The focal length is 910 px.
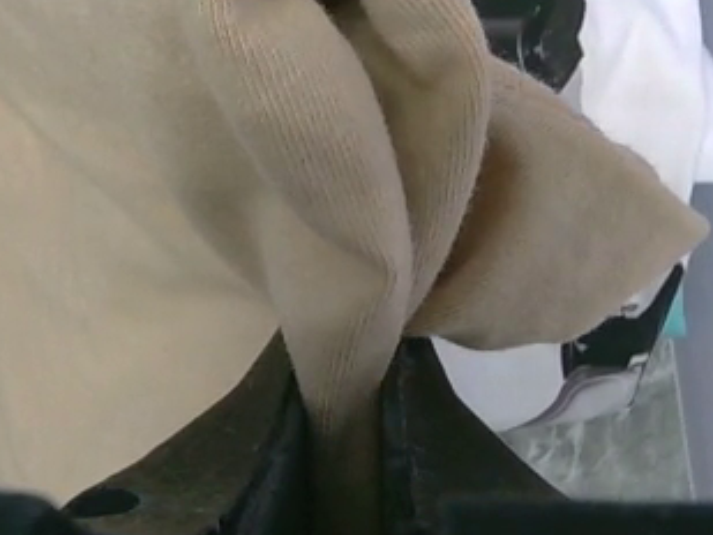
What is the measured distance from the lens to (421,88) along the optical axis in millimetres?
104

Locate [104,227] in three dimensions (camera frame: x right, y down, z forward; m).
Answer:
(-0.052, -0.008, 0.189)

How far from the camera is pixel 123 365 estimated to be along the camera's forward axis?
0.195 metres

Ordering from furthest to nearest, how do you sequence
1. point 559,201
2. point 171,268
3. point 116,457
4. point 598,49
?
point 598,49 > point 116,457 > point 171,268 > point 559,201

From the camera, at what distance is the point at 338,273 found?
0.109 m

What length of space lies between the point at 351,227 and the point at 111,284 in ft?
0.338

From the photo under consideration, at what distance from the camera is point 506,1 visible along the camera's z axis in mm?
340

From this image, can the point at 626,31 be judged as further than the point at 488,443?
Yes

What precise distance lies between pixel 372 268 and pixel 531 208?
0.034 meters

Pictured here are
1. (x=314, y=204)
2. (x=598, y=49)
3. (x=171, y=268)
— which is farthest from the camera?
(x=598, y=49)

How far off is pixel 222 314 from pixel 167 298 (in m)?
0.018

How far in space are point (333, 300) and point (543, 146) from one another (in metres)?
0.039

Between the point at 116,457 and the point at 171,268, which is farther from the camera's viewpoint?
the point at 116,457

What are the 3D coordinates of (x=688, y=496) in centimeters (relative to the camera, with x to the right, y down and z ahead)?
(16.3, 11.3, 44.5)

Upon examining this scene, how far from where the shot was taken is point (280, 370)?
0.113 metres

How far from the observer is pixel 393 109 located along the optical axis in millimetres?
106

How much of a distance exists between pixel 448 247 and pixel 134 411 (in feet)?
0.337

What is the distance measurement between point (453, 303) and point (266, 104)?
0.162 feet

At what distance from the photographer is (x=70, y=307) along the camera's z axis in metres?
0.210

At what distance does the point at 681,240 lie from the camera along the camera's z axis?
14.6 cm

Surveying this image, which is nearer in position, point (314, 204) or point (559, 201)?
point (314, 204)

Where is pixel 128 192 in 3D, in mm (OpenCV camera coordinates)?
(-41, -14, 164)

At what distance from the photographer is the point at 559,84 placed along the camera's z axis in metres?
0.349
